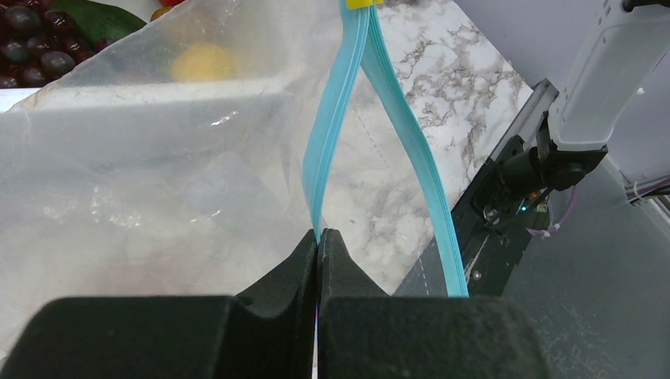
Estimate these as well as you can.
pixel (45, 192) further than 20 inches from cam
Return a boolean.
False
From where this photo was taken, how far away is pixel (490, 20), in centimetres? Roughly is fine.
70 centimetres.
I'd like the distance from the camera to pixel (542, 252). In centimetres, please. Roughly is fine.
53 centimetres.
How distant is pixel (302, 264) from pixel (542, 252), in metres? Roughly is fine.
0.54 metres.
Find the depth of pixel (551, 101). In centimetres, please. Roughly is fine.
70 centimetres.
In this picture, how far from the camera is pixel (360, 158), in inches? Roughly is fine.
17 inches.
